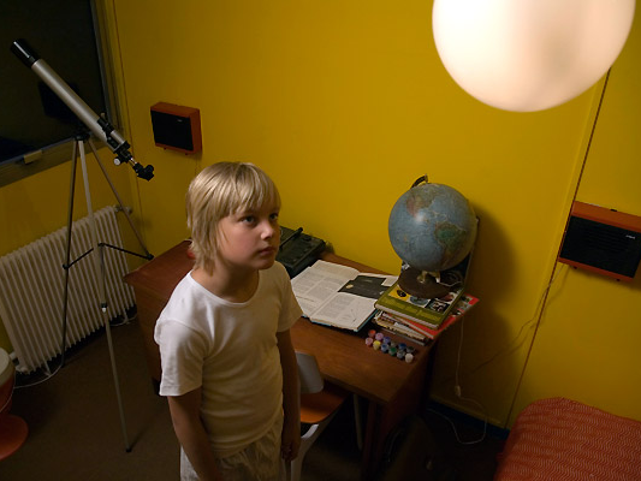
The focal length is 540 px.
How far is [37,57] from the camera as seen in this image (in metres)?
2.05

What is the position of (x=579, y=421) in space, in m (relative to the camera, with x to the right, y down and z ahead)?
(0.98, 0.68, 2.08)

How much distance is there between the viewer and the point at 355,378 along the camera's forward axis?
1.85 m

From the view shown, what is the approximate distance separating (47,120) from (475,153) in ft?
6.45

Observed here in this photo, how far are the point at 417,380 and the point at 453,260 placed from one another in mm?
636

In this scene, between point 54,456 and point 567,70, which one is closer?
point 567,70

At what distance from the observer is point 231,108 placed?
250 cm

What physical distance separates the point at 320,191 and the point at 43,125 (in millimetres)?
1364

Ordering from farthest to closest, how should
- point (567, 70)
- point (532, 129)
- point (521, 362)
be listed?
point (521, 362), point (532, 129), point (567, 70)

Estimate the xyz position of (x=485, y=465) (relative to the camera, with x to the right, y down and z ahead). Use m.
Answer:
(0.72, 0.98, 2.39)

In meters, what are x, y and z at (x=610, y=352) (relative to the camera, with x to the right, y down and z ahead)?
(1.11, 0.43, 2.11)

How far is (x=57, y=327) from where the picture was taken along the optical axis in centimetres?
275

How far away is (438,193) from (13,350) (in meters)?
2.18

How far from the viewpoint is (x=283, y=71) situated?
2.29 metres

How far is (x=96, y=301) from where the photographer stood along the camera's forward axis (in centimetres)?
292

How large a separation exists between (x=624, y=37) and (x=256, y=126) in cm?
162

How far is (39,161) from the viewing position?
2.53 metres

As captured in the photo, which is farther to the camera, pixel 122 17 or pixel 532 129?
pixel 122 17

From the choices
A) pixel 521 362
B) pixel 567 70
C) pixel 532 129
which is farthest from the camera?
pixel 521 362

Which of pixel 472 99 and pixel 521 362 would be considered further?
pixel 521 362

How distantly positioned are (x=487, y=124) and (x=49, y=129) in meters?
2.01

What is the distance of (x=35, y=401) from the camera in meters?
2.60

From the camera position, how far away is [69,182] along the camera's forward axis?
2.70 m
